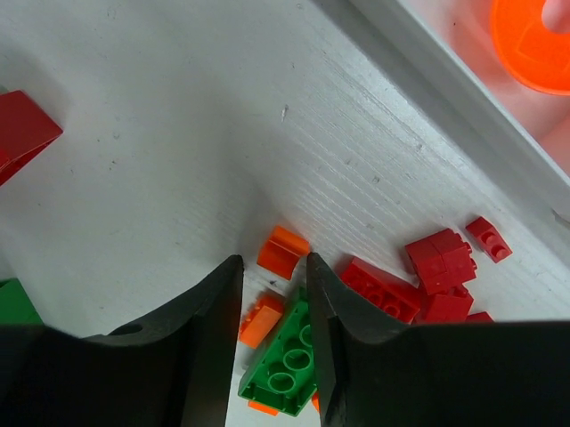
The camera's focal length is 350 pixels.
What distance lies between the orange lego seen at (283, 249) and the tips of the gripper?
7 millimetres
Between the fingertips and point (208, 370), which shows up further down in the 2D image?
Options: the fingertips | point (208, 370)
point (208, 370)
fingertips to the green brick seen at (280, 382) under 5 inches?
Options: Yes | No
Yes
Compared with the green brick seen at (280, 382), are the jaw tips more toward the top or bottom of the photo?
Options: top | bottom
top
